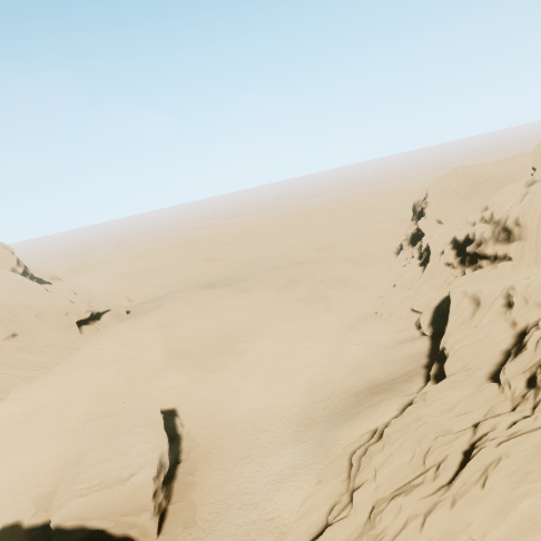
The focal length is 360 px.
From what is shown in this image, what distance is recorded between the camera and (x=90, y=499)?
22.3 meters

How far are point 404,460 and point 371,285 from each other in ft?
140

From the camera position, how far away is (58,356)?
4072 centimetres

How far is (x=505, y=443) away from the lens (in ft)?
47.1

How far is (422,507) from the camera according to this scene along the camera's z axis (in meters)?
14.7

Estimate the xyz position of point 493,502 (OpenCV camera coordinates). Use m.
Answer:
(8.27, 8.67, 12.73)

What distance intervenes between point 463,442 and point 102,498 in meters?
22.5

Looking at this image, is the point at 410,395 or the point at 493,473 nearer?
the point at 493,473

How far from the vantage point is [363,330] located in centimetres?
4341

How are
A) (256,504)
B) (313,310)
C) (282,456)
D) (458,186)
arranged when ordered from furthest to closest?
(458,186), (313,310), (282,456), (256,504)

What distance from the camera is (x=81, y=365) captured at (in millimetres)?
39168

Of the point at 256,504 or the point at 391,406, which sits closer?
the point at 256,504

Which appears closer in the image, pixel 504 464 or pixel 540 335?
pixel 504 464

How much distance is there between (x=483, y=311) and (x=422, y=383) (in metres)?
7.49

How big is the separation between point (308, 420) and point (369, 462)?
1088cm

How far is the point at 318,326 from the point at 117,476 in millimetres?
28453

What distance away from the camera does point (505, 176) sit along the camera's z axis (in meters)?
53.6

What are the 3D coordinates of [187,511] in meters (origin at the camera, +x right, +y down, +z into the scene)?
(-5.98, 17.42, 23.98)

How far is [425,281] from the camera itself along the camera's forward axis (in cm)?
4570

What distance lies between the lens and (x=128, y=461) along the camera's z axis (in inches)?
945

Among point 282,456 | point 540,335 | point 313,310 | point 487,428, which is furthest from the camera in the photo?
point 313,310

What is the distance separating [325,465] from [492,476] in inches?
547

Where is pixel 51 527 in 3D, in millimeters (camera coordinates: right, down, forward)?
(-14426, 16980, 21621)
